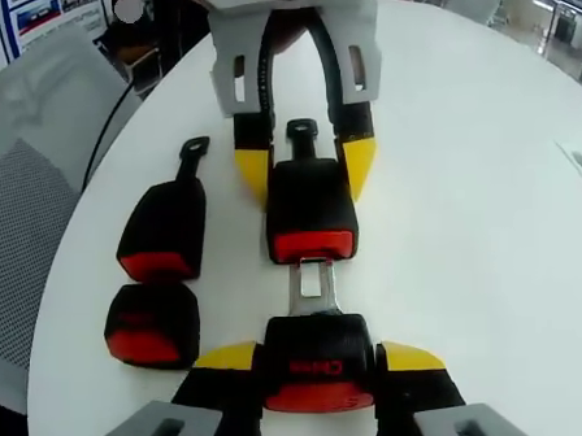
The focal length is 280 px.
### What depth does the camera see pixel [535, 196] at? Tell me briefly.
19 cm or so.

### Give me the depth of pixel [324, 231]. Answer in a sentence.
It's 15 cm away.

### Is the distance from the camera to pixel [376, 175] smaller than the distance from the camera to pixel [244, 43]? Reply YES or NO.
NO

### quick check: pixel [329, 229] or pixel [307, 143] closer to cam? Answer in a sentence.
Pretty sure it's pixel [329, 229].

